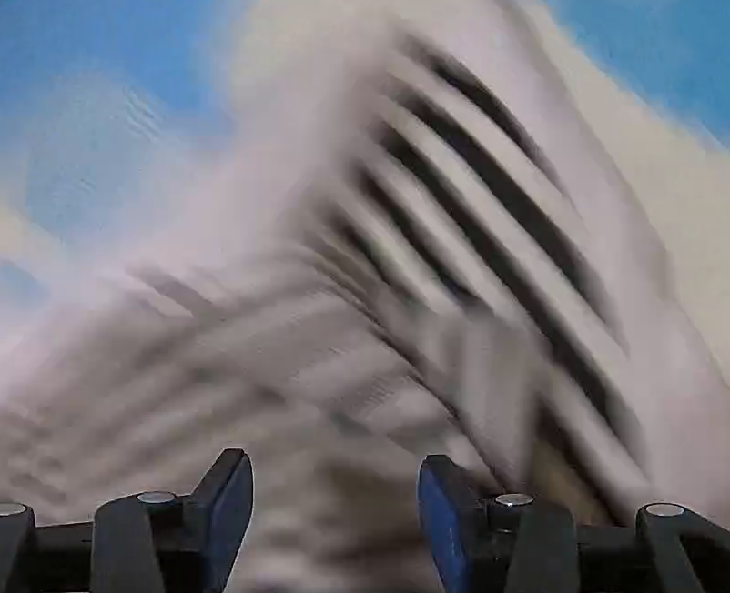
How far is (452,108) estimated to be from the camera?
0.250m

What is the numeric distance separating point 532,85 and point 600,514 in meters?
0.151

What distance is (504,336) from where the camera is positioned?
214 millimetres

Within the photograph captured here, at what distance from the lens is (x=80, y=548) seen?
85 mm

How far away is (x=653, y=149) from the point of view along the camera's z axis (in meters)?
0.209

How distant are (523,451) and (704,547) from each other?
4.65 inches

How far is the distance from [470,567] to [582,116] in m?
0.177

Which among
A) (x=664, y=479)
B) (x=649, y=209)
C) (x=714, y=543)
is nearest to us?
(x=714, y=543)

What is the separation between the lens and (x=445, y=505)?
111 mm

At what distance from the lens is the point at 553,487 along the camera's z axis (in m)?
0.190

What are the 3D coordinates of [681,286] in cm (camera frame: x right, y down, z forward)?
(9.6, -0.3, 19.2)

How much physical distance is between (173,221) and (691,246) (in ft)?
0.707

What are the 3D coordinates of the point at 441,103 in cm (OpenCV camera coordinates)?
(2.9, -7.4, 25.3)

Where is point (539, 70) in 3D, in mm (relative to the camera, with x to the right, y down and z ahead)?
(65, -84, 238)

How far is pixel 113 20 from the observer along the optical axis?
392mm

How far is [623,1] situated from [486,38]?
0.057m

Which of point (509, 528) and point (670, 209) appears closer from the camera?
point (509, 528)

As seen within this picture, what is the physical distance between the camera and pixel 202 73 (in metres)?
0.328

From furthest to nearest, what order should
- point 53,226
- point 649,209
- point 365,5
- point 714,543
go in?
point 53,226
point 365,5
point 649,209
point 714,543

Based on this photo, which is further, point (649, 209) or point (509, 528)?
point (649, 209)

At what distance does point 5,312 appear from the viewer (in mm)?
348

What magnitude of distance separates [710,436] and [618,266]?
0.198ft

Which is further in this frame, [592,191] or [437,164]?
[437,164]
